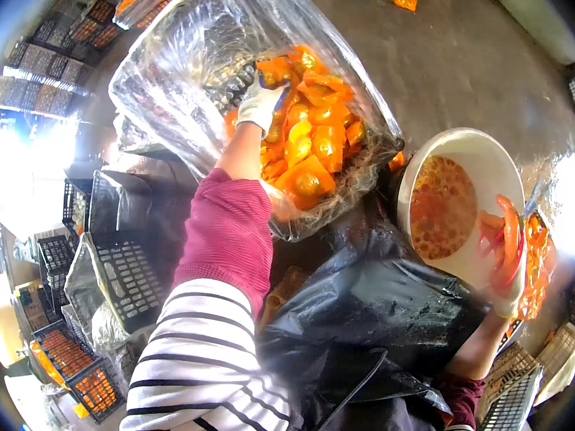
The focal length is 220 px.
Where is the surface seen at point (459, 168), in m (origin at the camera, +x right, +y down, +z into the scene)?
(0.465, -0.122, 0.455)

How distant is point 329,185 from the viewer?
432 millimetres

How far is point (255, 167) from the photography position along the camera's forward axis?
0.298 meters

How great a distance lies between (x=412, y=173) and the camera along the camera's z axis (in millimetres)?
324

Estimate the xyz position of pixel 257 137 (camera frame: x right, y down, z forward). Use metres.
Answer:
(-0.046, -0.118, 0.320)

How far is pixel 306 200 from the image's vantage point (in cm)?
44.3

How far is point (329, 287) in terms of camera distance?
11.84 inches

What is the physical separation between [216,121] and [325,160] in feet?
0.739

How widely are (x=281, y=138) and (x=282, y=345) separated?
38.4 cm

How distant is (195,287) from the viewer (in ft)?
0.515

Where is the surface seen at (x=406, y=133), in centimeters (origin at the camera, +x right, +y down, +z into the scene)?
(39.4, -26.9, 61.9)

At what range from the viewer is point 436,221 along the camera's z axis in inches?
19.11

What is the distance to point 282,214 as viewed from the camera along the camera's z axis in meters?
0.423

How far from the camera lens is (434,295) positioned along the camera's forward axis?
0.257 m
